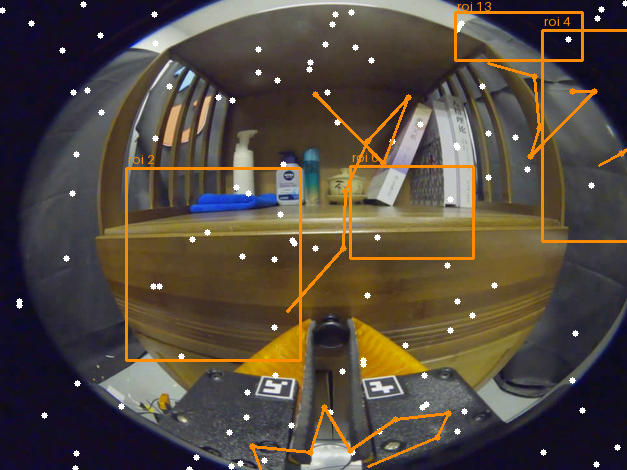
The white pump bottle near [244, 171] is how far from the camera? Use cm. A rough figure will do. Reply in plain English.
I'd say 40 centimeters.
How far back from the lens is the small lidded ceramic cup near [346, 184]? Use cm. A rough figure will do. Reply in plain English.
Depth: 39 centimeters.
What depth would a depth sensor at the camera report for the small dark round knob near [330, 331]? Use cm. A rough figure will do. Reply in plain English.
Roughly 12 centimeters.
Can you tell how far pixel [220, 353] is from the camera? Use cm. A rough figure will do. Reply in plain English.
The depth is 16 centimeters.
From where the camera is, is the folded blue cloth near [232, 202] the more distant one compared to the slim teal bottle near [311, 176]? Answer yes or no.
no
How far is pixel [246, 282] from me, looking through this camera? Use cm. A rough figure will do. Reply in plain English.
The camera is 14 centimeters from pixel [246, 282].
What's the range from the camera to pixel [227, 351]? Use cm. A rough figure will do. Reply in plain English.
Roughly 16 centimeters from the viewpoint.
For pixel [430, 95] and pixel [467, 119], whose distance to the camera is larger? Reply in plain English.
Pixel [430, 95], I'd say.
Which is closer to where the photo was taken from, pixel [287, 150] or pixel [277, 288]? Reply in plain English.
That's pixel [277, 288].
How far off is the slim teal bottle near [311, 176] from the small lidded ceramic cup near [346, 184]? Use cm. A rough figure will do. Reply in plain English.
It comes to 9 centimeters.
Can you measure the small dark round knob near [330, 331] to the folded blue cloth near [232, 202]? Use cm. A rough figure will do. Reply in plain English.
roughly 31 centimeters
